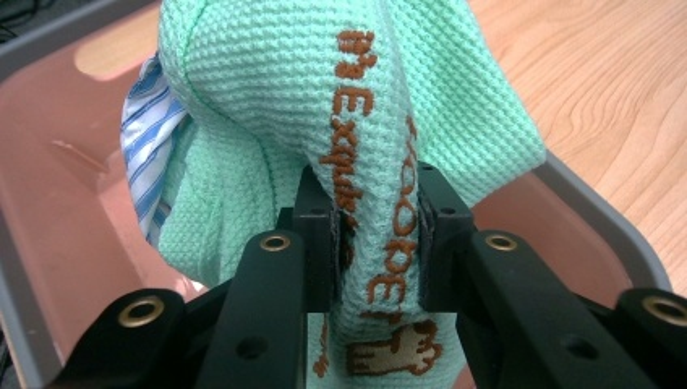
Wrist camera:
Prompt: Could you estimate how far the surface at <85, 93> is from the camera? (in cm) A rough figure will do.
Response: 20

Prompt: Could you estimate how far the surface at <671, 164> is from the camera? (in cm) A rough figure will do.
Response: 24

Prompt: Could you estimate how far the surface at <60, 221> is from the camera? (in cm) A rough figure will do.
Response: 18

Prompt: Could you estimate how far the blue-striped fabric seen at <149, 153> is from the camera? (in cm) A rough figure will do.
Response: 11

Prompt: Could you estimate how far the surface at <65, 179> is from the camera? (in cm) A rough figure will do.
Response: 20

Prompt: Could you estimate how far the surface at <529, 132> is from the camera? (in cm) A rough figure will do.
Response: 10

